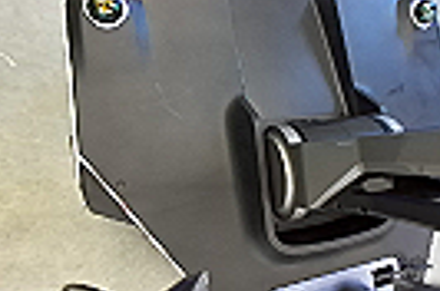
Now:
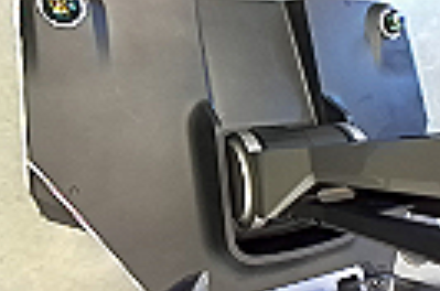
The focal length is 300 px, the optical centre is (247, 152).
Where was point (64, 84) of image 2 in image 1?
[109, 82]
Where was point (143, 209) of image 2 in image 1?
[186, 202]
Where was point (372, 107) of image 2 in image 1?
[404, 98]
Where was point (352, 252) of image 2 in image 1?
[389, 242]
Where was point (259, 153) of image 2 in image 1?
[300, 145]
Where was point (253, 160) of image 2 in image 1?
[293, 152]
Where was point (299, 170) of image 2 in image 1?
[346, 160]
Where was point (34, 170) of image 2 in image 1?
[84, 163]
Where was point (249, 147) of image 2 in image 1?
[289, 139]
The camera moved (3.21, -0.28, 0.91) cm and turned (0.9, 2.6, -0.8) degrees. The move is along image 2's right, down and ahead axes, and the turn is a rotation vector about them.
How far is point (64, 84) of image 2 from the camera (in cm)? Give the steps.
In image 1: (109, 82)
Lens distortion: small
With the camera's turn undone = (109, 82) rotated by (-0.9, -2.6, 0.8) degrees = (94, 83)
Shift in x = 94 - 64 = 30 px
Pixels from centre = 94 - 247 = -153 px
Depth = (focal length * move right - pixels from centre * move ahead) / shift = (300 * 3.21 - (-153) * 0.91) / 30 = (963 - (-139.23)) / 30 = 1102.23 / 30 = 36.7 cm
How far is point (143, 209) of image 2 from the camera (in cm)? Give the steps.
In image 1: (186, 202)
Lens distortion: small
With the camera's turn undone = (186, 202) rotated by (-0.9, -2.6, 0.8) degrees = (171, 206)
Shift in x = 171 - 143 = 28 px
Pixels from centre = 171 - 247 = -76 px
Depth = (focal length * move right - pixels from centre * move ahead) / shift = (300 * 3.21 - (-76) * 0.91) / 28 = (963 - (-69.16)) / 28 = 1032.16 / 28 = 36.9 cm
